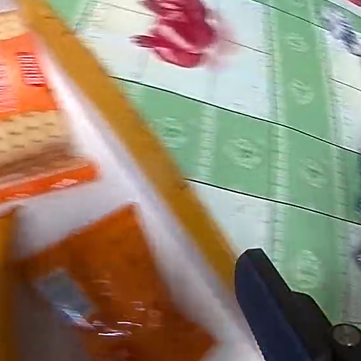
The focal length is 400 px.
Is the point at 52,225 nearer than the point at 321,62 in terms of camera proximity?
Yes

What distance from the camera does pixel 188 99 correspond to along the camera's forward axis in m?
0.249

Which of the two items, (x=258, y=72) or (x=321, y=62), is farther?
(x=321, y=62)

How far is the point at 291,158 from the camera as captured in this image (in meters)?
0.255

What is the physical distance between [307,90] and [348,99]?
0.144 feet

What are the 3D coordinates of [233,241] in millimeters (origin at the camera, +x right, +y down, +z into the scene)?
(30, 34, 215)

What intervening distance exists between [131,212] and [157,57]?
0.116 m

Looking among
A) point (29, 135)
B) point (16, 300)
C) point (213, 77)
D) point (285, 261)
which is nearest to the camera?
point (16, 300)

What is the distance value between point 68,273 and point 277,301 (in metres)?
0.104

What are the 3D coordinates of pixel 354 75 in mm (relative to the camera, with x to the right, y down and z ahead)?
(159, -88, 323)

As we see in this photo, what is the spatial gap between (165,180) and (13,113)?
0.082 meters

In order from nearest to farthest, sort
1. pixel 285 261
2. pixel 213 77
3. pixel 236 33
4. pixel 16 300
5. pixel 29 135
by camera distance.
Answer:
pixel 16 300, pixel 29 135, pixel 285 261, pixel 213 77, pixel 236 33

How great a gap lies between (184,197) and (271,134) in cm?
10.3

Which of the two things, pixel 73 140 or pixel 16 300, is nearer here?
pixel 16 300

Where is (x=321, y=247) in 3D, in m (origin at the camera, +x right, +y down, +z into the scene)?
(0.088, 0.042, 0.233)

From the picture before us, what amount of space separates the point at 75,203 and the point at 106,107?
0.166ft

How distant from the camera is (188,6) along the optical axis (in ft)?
0.955

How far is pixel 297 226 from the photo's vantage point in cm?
23.3

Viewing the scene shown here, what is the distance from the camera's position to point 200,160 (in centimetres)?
23.1

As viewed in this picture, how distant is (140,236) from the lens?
188 millimetres

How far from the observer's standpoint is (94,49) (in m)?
0.243

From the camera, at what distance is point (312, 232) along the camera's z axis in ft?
0.772

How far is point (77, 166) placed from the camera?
0.194 metres
